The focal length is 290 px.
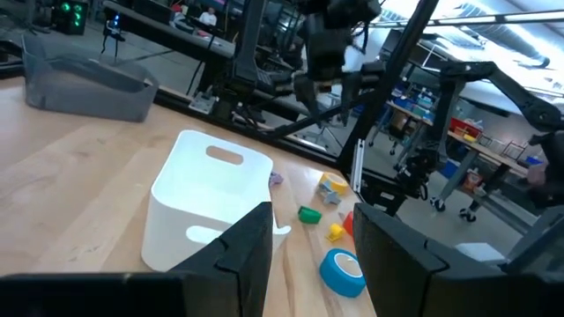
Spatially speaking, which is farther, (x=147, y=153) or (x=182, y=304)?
(x=147, y=153)

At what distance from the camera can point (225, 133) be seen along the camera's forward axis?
0.699 m

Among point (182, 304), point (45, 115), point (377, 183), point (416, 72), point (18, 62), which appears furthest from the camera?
point (416, 72)

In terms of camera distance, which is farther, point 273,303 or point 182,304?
point 273,303

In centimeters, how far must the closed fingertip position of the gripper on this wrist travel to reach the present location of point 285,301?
24.0

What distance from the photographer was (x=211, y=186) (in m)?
0.444

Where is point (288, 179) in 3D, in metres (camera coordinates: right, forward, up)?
(0.009, 0.613, -0.038)

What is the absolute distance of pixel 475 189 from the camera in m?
4.123

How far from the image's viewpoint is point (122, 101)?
20.09 inches

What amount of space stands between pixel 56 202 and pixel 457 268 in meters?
0.369

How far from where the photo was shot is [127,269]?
0.868 ft

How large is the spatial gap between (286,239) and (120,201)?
22.4cm

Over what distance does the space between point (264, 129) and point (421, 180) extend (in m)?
0.522

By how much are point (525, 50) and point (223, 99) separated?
5.179 metres

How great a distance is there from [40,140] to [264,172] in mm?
305

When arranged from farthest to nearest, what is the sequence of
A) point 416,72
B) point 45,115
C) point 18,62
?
1. point 416,72
2. point 18,62
3. point 45,115

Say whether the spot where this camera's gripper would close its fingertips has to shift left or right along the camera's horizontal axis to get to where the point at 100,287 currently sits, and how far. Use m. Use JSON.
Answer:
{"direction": "left", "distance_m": 0.033}

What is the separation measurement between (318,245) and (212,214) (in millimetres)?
166

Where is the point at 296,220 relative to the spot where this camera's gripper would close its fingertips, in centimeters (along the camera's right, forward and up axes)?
(1.0, 36.4, -7.9)

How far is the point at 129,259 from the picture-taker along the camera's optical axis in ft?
0.903

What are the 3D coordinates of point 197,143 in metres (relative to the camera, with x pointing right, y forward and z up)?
(-0.125, 0.412, 0.027)

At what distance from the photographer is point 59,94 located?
44.6 centimetres

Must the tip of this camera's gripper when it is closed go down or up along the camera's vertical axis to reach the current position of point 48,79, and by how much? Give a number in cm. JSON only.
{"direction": "up", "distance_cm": 14.4}

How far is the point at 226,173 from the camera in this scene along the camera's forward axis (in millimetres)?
442

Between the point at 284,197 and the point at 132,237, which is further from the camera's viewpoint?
the point at 284,197

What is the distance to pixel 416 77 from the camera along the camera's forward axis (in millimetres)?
4921

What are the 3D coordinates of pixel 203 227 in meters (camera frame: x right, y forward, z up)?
(-0.072, 0.254, -0.059)
